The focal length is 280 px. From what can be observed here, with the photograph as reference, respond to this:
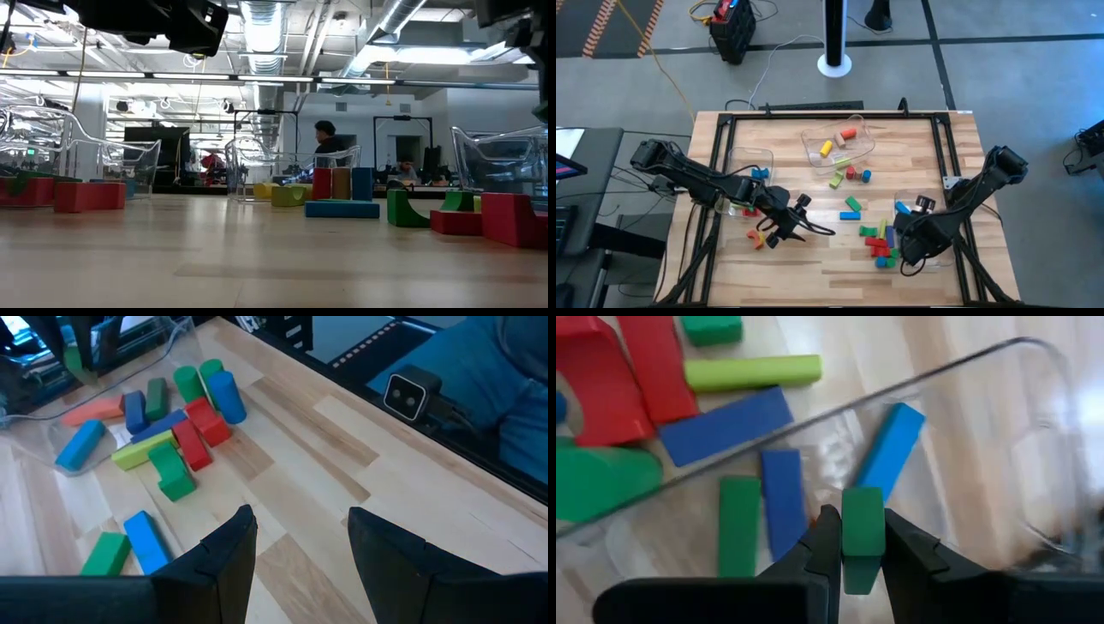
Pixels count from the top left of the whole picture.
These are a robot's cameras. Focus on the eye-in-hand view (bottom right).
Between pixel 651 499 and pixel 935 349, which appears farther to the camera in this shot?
pixel 935 349

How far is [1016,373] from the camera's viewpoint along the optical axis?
0.24 m

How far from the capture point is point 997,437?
247 millimetres

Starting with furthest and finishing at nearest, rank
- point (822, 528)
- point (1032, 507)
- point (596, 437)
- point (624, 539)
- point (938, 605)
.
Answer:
point (1032, 507) → point (624, 539) → point (596, 437) → point (822, 528) → point (938, 605)

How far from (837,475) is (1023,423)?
0.607ft

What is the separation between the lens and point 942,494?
0.781 feet

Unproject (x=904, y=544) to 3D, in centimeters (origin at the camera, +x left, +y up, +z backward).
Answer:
(-2.0, -2.0, -7.7)

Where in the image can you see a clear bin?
(967, 379)

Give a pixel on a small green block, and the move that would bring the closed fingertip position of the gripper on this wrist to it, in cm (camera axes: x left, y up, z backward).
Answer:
[863,515], offset (0.1, 0.4, 1.9)

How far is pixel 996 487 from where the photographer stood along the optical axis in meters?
0.26

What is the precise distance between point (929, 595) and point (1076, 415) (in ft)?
1.03

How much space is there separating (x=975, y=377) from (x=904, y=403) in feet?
0.23

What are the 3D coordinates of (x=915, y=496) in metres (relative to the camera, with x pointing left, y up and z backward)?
(-0.068, -0.021, -0.230)

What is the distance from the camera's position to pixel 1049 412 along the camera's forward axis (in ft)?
0.86

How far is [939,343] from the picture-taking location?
0.21 m

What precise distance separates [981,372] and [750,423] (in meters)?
0.20

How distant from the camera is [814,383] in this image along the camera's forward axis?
0.19 m

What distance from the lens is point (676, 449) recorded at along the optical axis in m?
0.16

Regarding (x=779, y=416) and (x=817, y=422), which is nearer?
(x=779, y=416)
